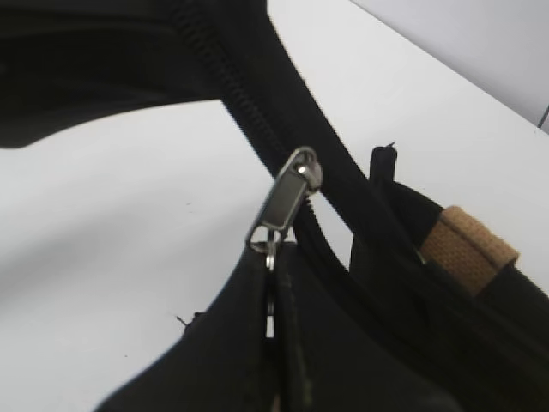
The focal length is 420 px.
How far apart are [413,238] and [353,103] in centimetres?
29.0

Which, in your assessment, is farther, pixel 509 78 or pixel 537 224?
pixel 509 78

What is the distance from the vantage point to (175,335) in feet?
1.050

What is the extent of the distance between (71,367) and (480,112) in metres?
0.413

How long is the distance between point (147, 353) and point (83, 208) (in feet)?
0.518

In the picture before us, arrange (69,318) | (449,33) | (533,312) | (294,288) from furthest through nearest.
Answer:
(449,33)
(69,318)
(533,312)
(294,288)

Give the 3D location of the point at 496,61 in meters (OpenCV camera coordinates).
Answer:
(0.218, -0.128, 0.421)

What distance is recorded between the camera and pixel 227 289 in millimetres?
91

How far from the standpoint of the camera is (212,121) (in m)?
0.438

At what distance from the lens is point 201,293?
336mm

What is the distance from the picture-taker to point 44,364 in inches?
12.60

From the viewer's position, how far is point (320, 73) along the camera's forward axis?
460 millimetres

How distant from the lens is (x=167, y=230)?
372 millimetres

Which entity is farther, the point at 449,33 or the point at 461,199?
the point at 449,33

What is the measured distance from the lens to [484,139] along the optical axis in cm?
38.7

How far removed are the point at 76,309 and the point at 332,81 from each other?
32.4 cm

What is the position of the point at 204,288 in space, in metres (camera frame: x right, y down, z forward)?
(-0.058, 0.079, 0.338)
